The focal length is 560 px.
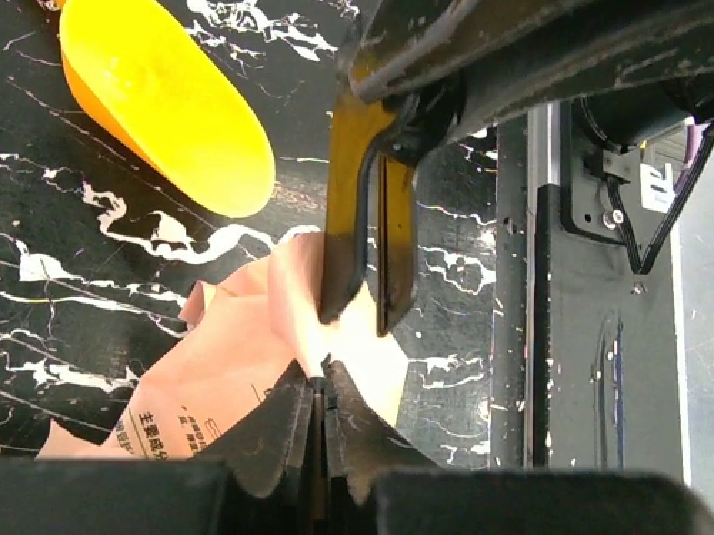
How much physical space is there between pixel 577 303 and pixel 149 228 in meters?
0.279

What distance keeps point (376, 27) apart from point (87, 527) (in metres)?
0.116

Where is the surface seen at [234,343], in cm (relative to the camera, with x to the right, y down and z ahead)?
(-3.8, 2.3, 16.8)

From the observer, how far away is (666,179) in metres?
0.458

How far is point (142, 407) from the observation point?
0.597 feet

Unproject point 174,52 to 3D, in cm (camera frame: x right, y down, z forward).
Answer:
(-8.6, -10.2, 26.3)

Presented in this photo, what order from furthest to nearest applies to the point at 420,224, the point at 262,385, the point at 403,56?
the point at 420,224, the point at 262,385, the point at 403,56

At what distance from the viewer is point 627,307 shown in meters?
0.402

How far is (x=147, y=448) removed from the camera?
17.7 cm

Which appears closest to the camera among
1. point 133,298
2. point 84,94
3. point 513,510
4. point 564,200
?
point 513,510

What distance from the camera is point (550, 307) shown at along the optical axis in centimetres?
37.3

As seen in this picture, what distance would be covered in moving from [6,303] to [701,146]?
0.410 meters

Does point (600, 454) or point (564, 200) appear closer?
point (600, 454)

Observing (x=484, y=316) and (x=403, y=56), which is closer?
(x=403, y=56)

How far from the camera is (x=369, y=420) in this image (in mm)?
98

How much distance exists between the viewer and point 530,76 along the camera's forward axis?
0.103 m

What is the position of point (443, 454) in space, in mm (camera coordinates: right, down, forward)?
(49, 107, 314)

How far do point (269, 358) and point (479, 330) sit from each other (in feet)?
0.701

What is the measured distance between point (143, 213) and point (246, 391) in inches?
5.74

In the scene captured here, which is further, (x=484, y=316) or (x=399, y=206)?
(x=484, y=316)

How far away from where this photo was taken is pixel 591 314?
38.7cm

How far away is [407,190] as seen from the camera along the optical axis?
135mm

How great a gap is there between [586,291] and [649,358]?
6.9 centimetres
